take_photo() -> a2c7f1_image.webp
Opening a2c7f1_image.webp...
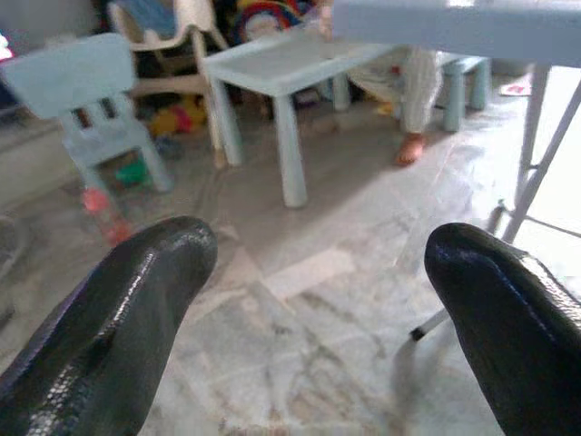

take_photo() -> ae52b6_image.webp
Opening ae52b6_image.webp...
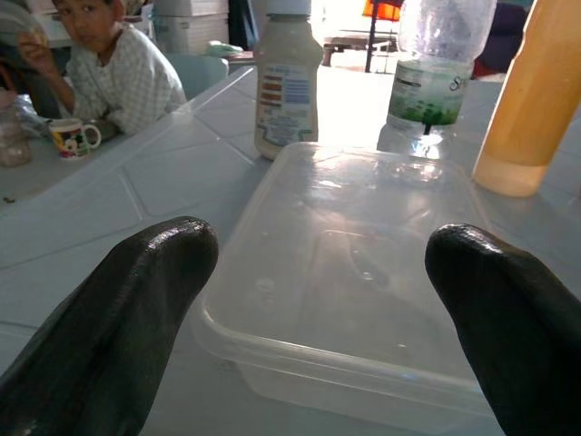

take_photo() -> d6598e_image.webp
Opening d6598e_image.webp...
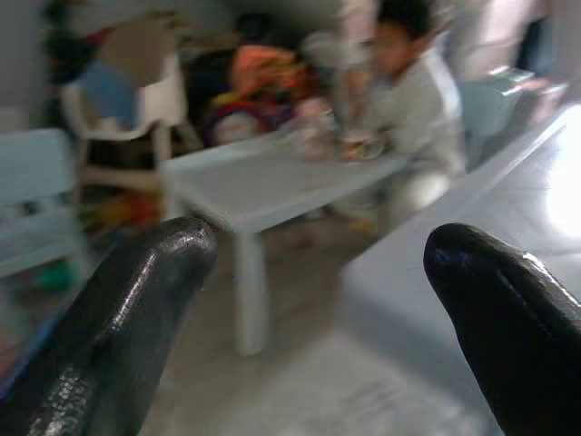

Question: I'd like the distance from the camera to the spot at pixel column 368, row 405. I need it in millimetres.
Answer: 933 mm

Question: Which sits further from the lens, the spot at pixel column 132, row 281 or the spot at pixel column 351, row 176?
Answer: the spot at pixel column 351, row 176

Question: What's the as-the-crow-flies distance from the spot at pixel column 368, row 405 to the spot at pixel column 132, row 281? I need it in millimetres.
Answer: 1006 mm

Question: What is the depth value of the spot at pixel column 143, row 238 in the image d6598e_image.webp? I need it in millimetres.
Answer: 78 mm

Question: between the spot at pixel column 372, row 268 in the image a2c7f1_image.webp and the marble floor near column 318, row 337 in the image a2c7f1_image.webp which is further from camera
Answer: the spot at pixel column 372, row 268 in the image a2c7f1_image.webp

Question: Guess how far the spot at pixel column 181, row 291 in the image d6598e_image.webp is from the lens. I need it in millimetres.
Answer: 84 mm

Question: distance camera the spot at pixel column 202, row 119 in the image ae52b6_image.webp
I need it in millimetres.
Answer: 450 mm

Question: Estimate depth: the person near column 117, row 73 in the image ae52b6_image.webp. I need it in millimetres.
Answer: 1077 mm

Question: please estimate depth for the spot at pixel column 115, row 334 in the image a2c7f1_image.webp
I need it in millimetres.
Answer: 59 mm

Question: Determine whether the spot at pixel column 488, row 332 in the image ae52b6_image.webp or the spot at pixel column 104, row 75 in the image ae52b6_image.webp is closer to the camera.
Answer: the spot at pixel column 488, row 332 in the image ae52b6_image.webp

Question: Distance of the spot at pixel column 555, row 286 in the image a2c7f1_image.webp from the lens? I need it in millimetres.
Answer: 66 mm

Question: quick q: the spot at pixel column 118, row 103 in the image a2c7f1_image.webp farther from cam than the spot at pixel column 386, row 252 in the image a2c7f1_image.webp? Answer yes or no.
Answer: yes

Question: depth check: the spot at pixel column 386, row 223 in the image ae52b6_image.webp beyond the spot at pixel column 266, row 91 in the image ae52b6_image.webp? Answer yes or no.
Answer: no

